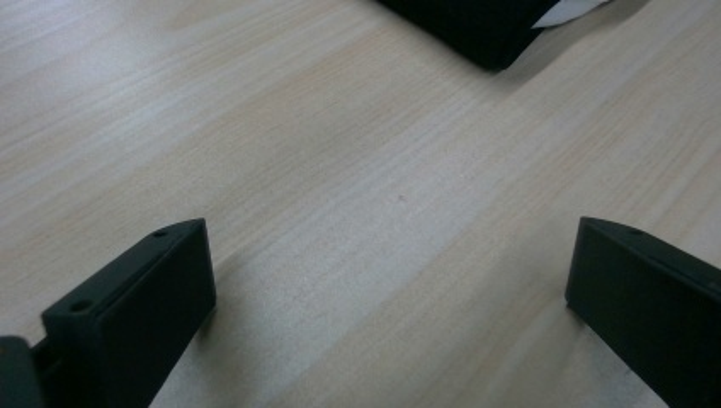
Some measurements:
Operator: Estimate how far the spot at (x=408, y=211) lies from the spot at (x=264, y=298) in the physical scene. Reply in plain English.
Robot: Between the spot at (x=264, y=298) and the spot at (x=408, y=211), the distance is 0.049 metres.
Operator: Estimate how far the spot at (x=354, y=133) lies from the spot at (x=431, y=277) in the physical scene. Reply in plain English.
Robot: Between the spot at (x=431, y=277) and the spot at (x=354, y=133), the distance is 0.055 metres.
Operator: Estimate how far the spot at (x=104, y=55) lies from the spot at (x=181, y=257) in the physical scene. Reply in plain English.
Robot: Between the spot at (x=181, y=257) and the spot at (x=104, y=55), the distance is 0.118 metres.
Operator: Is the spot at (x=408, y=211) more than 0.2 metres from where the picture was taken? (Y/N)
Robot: N
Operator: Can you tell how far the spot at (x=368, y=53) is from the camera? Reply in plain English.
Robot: Judging by eye, the spot at (x=368, y=53) is 0.146 metres from the camera.
